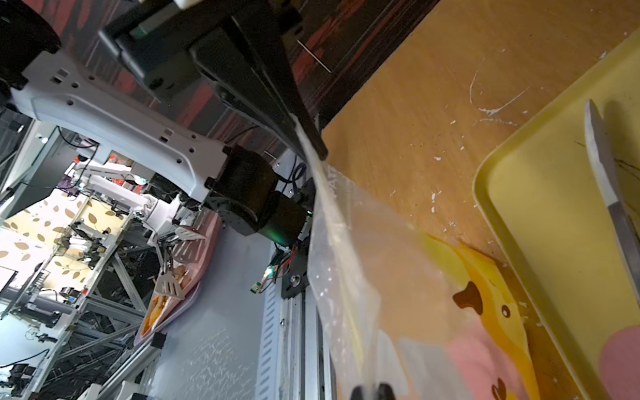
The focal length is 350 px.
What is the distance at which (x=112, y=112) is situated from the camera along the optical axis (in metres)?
0.406

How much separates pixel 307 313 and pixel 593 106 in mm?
344

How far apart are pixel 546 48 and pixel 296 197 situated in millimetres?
388

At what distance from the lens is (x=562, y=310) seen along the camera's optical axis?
197 mm

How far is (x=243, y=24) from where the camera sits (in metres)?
0.176

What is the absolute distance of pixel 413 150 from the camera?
0.409m

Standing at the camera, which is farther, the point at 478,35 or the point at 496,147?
the point at 478,35

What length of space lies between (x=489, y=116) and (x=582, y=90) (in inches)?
3.46

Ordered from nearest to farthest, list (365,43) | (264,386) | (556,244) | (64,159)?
(556,244), (264,386), (365,43), (64,159)

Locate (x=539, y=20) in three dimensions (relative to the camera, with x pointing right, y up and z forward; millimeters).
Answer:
(232, 176, 341)

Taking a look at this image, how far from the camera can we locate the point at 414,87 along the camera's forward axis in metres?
0.484

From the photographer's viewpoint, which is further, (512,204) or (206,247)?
(206,247)

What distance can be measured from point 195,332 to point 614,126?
69.5 cm

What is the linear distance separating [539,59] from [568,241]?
7.52 inches

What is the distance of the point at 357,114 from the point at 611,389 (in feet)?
1.623

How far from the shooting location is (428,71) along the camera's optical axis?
0.473 metres

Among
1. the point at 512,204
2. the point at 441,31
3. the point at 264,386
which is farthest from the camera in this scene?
the point at 441,31

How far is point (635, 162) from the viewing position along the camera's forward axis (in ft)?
0.660

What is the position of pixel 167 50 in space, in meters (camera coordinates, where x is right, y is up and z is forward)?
(-0.069, 0.064, 0.173)

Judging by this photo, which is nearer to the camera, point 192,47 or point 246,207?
point 192,47

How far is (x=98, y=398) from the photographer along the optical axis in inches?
36.32

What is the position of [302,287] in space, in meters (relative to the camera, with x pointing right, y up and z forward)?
(-0.019, -0.106, 0.457)

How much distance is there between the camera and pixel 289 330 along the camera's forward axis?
0.429 metres
